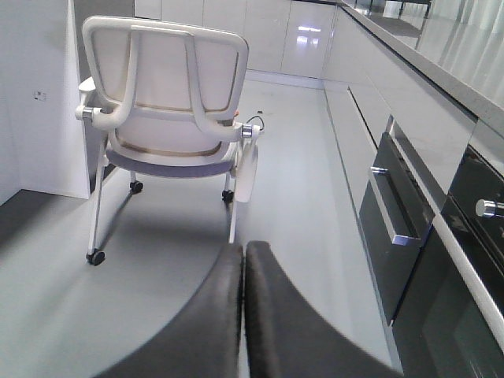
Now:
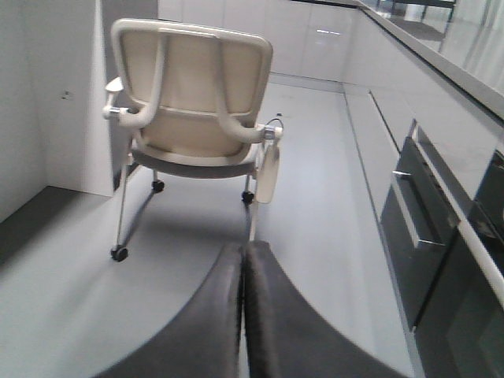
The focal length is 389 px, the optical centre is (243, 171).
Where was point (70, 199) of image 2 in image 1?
[44, 203]
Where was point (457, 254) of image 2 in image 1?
[432, 248]
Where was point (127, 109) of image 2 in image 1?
[100, 109]
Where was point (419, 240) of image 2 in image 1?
[396, 235]
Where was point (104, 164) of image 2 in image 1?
[80, 166]
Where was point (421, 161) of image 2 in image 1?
[398, 157]
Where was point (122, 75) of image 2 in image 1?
[94, 74]
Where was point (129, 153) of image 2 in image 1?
[104, 155]
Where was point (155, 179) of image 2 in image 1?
[133, 180]
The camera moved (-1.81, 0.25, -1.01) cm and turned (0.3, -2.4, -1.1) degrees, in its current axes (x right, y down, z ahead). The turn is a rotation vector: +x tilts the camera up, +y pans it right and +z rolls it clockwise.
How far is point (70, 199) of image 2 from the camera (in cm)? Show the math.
Match in image 1: (44, 203)
Lens distortion: small
Without the rotation = (44, 203) rotated by (-0.3, 2.4, 1.1) degrees = (63, 201)
Parallax in x = 63 - 70 = -7 px, too small to triangulate
Depth ~ 174.0 cm
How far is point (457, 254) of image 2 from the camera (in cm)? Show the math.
Match in image 1: (432, 248)
Lens distortion: small
Without the rotation = (432, 248) rotated by (-0.3, 2.4, 1.1) degrees = (451, 256)
Parallax in x = 451 - 457 = -6 px, too small to triangulate
Depth ~ 91.6 cm
